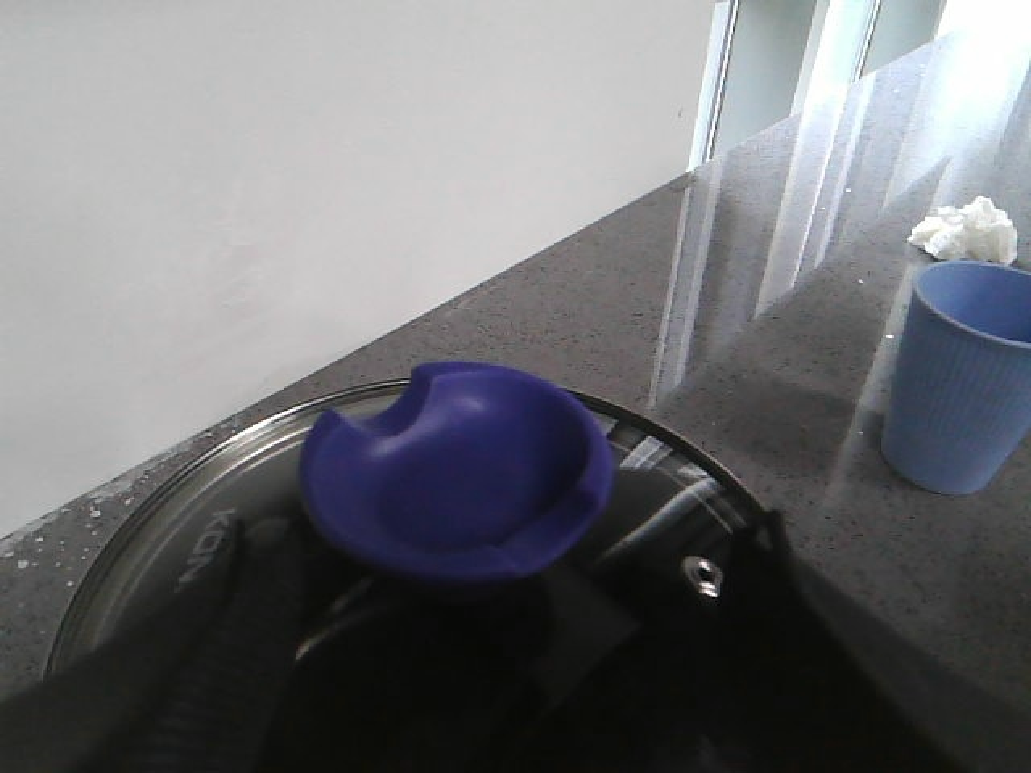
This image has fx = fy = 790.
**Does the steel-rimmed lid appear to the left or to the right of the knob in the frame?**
left

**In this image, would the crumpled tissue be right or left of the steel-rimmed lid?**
right

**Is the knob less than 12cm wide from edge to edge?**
yes

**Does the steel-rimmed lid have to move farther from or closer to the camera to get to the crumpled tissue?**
farther

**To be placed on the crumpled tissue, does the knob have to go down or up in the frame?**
up

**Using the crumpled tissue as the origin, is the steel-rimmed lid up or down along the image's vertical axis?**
down

